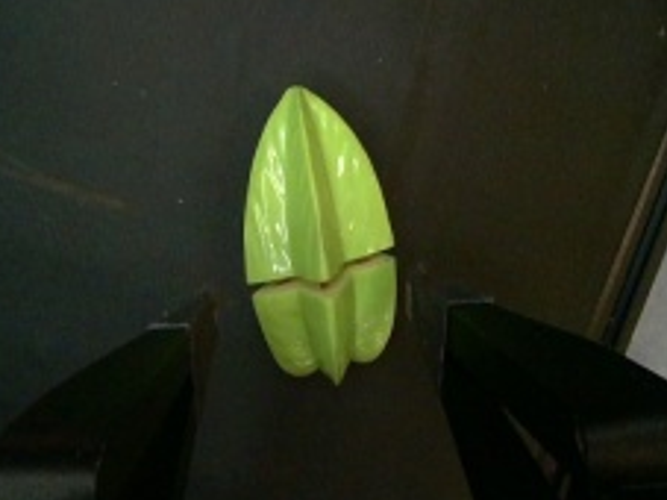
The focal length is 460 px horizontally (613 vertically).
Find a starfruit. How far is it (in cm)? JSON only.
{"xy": [318, 236], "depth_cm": 15.7}
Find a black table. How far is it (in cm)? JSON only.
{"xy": [480, 60], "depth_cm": 17.8}
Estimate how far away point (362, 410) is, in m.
0.202
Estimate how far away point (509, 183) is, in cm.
18.6
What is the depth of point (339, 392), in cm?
20.0
